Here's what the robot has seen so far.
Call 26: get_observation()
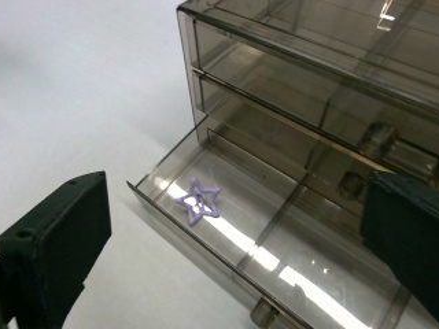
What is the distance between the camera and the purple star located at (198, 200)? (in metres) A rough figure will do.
0.20 metres.
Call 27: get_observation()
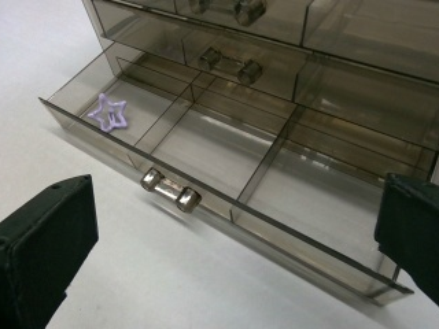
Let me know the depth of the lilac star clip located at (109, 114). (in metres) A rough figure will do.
0.22 metres.
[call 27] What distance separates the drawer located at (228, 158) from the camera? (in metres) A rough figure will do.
0.19 metres.
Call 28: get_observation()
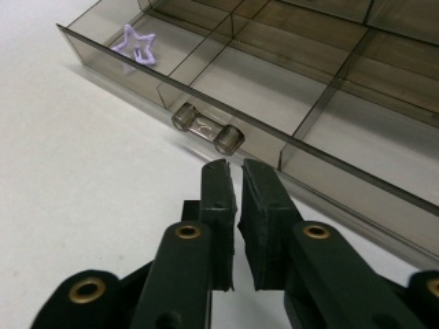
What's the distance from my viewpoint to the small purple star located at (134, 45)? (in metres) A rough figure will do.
0.19 metres.
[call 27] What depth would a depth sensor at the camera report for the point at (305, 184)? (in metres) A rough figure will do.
0.17 metres.
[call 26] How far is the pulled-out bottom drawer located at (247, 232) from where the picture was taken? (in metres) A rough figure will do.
0.18 metres.
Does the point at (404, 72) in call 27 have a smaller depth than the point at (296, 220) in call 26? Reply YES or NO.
YES.
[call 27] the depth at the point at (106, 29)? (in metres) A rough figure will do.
0.20 metres.
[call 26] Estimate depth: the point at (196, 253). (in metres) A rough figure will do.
0.18 metres.
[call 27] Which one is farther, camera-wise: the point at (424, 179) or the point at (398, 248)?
The point at (424, 179).
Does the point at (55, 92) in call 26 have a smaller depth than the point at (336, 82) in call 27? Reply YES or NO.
NO.
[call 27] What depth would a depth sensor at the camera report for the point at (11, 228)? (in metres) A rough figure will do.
0.06 metres.
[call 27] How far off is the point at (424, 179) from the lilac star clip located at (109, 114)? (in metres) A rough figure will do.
0.20 metres.
